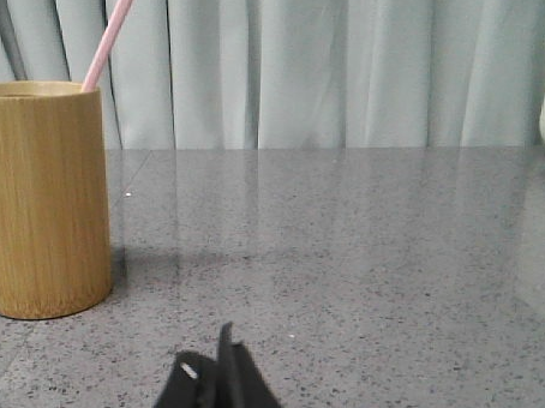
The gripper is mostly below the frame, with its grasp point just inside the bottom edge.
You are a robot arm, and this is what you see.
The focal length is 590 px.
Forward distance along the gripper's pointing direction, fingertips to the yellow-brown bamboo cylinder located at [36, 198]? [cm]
21.2 centimeters
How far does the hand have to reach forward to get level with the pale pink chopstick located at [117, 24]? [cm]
25.1 centimeters
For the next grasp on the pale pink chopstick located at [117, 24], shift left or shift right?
left
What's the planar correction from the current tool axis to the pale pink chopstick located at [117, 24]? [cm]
left 5.3 centimeters / up 6.3 centimeters
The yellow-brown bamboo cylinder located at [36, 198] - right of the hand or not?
no
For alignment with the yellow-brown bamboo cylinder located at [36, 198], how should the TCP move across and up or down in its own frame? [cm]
left 9.6 centimeters / down 2.6 centimeters
